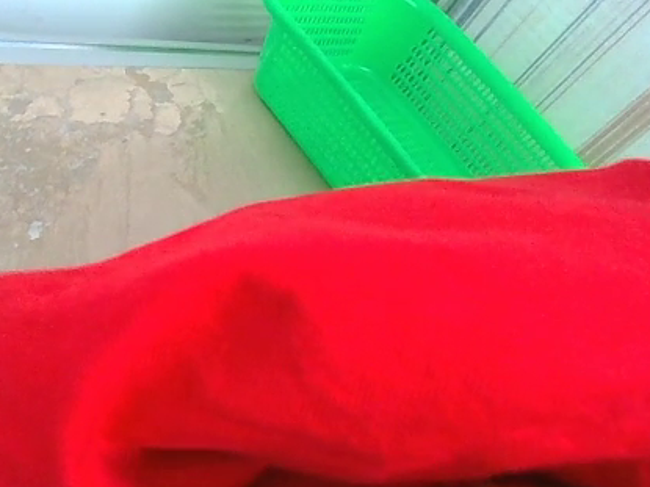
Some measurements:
Could you check if the point at (495, 298) is closer to the camera than 10 cm? Return JSON.
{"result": true}
Is the point at (423, 298) more than 3 cm from where the picture was taken? Return JSON.
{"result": true}
Of the point at (314, 370) and the point at (489, 30), which one is farther from the camera? Return JSON.
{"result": "point at (489, 30)"}
What's the depth to the point at (494, 443), in centimetres? No need to be exact. Return JSON.
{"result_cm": 7}
How far does the camera sit from the point at (104, 240), in centimetres? No need to be exact. Return JSON.
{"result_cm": 40}
From where this photo was taken, how far away is the point at (85, 174), in centimetres? No need to be exact. Return JSON.
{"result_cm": 43}
